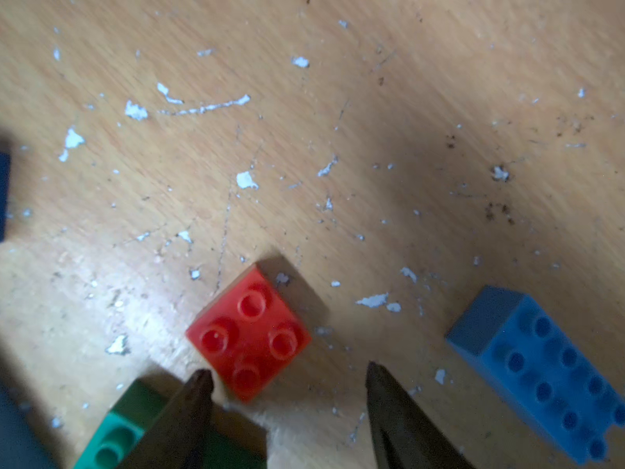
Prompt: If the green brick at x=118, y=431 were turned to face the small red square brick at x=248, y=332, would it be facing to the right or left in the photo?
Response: right

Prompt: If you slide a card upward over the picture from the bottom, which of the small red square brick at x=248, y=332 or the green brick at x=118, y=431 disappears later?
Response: the small red square brick

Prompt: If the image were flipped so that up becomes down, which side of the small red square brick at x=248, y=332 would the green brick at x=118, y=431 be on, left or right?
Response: left

